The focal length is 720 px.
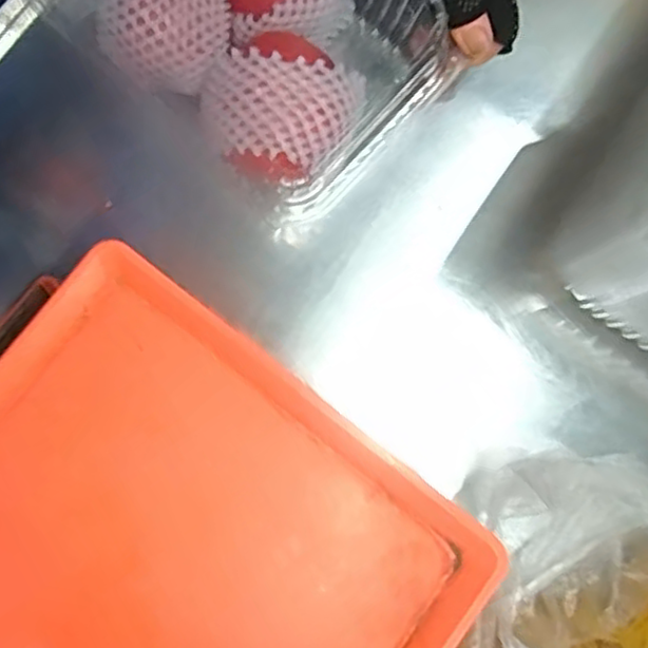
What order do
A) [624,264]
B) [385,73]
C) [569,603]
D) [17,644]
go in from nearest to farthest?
[17,644], [624,264], [569,603], [385,73]

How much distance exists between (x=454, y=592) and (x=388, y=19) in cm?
34.3

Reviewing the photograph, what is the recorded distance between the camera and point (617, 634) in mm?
425

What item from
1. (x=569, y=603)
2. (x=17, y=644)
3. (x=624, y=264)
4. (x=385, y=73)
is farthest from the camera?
(x=385, y=73)

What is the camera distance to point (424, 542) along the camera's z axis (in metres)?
0.342

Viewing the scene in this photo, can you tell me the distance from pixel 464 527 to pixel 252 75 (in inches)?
9.98

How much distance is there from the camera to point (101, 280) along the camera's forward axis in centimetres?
33.3

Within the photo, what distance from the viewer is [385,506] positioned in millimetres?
342

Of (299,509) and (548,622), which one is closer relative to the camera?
(299,509)

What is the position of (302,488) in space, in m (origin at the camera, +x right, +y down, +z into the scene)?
(-0.011, 0.073, 0.339)

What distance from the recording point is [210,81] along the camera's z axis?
405mm

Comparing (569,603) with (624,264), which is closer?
(624,264)

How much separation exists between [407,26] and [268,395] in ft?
0.883

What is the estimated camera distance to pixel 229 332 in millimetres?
335

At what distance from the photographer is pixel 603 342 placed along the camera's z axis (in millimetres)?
476

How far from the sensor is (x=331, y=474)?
0.341 m

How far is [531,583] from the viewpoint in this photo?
0.360m

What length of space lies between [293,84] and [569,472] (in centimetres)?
25.2

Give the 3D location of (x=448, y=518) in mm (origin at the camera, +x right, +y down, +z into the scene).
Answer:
(54, 85, 339)

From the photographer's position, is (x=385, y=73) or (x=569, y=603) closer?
(x=569, y=603)

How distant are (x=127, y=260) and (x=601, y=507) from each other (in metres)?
0.259

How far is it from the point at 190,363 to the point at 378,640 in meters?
0.146

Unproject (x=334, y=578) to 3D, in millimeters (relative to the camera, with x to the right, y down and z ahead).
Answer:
(3, 110, 333)
